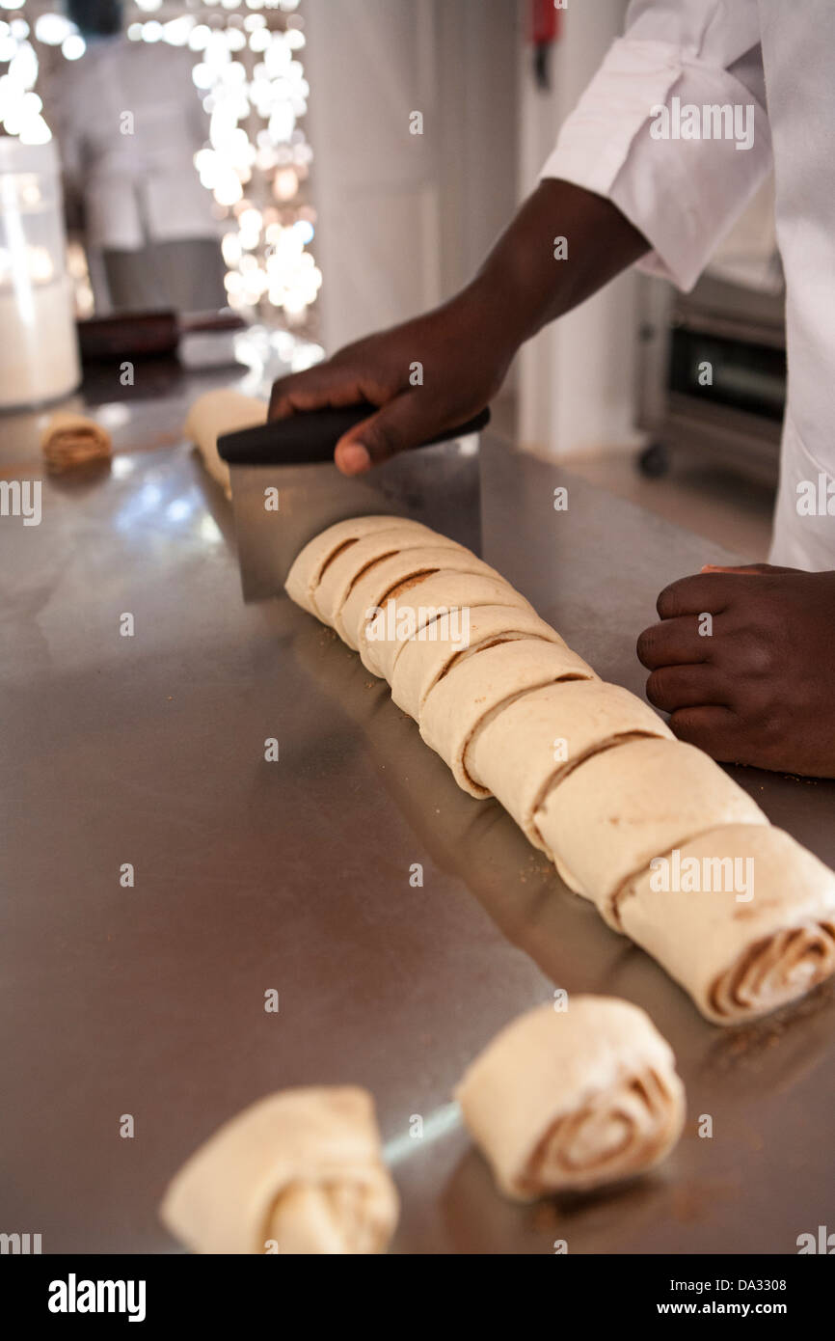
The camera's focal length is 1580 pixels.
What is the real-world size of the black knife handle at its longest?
14.2 cm.

